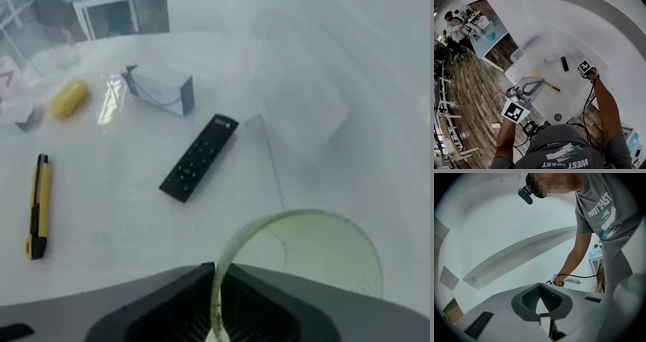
> Estimate the camera's range to point (204, 234). Measure in mm. Number only.
251
> i need the depth for point (222, 183)
Measure in mm. Number only.
284
> Tell me how far into the scene point (115, 175) sits, measured from the camera. Measure in mm. Number only.
284
> Point (137, 82) is how far from the camera? Measure in mm. Number only.
315
> I'm checking: point (178, 210) further than 100mm from the camera? True or false?
True.
> what depth is point (156, 165) at
Measure in mm. Number only.
294
> Compute the depth of point (261, 104) in camera coordinates. Measure in mm. Number only.
358
